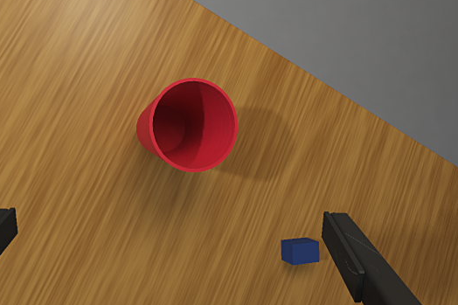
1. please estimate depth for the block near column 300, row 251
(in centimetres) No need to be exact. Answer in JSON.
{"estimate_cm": 50}
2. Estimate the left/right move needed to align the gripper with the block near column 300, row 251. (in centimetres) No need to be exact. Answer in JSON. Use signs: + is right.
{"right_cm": 13}
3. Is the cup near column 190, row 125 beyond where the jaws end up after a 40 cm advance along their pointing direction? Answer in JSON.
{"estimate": false}
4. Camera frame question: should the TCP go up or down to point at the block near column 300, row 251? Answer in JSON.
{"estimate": "down"}
